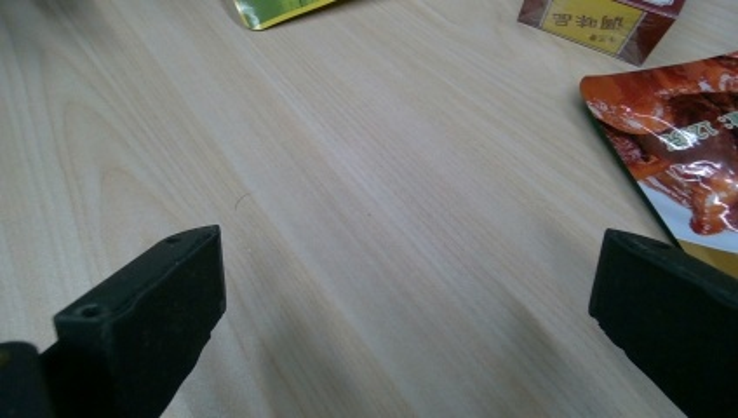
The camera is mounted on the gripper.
the red packet at column 679, row 141 depth value: 14 centimeters
depth at the small maroon box at column 611, row 20: 16 centimeters
measured depth of the spot at pixel column 138, row 230: 13 centimeters
